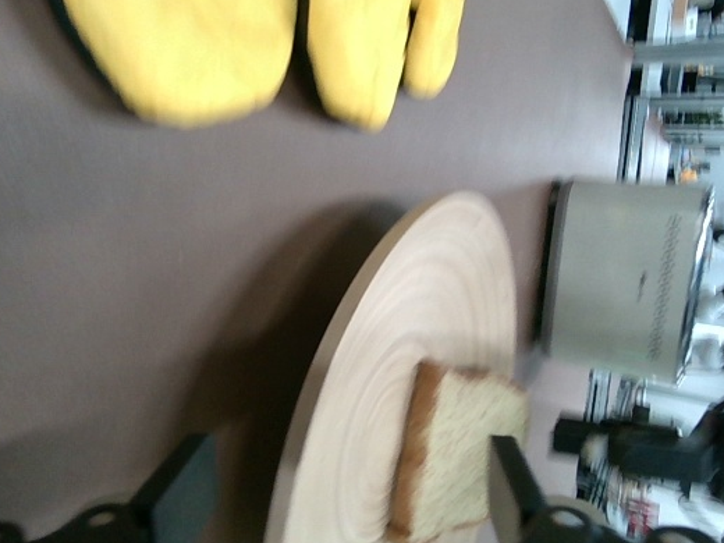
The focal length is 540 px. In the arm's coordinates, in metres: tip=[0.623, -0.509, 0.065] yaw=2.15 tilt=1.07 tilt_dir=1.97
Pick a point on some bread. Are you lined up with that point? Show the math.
Bread: at (461, 405)
Spot straight below the gripper: (184, 417)
Gap right in the picture ~ 0.195 m
Gap up in the picture ~ -0.081 m, after correcting for the viewing angle (in raw pixels, the point is above the landing spot)
Picture right, in the arm's axes = (cos(yaw), sin(yaw)) = (cos(2.15), sin(2.15)) = (-0.547, 0.837)
Picture up, in the arm's axes = (-sin(yaw), cos(yaw)) = (-0.837, -0.547)
Move = gap right * picture right + gap up * picture up = 0.195 * (-0.547, 0.837) + (-0.081) * (-0.837, -0.547) = (-0.039, 0.208) m
New position = tip + move = (0.623, -0.509) + (-0.039, 0.208) = (0.584, -0.301) m
Length of the move = sqrt((-0.039)**2 + 0.208**2) = 0.212 m
Lined up (within 0.02 m)? 0.212 >= 0.02, so no
